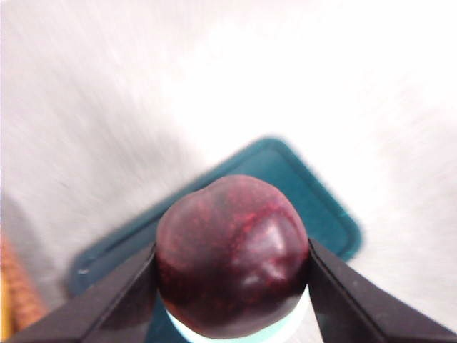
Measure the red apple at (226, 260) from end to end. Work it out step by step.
Real size ≈ 5.2 cm
Opposite edges: (161, 293), (302, 223)
Apparent size = √((302 − 161)² + (293 − 223)²) = 157 px
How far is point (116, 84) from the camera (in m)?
0.384
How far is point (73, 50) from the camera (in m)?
0.394
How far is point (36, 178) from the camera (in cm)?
33.0
